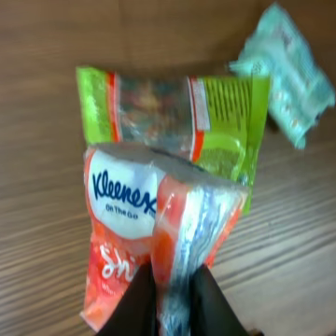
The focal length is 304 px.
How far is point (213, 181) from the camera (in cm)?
8.5
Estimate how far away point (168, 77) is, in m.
0.296
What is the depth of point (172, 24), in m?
0.289
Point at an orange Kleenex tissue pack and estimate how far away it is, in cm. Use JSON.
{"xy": [136, 210], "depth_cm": 8.8}
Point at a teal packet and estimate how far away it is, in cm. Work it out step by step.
Pixel: (285, 69)
Endpoints: (252, 33), (320, 115)
Apparent size = √((320 - 252)² + (115 - 33)²) = 107 px
Real size ≈ 11.4 cm
Depth = focal length · real size / apparent size = 304 · 11.4 / 107 = 32.4 cm
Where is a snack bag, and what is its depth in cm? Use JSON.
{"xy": [170, 117], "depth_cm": 26.4}
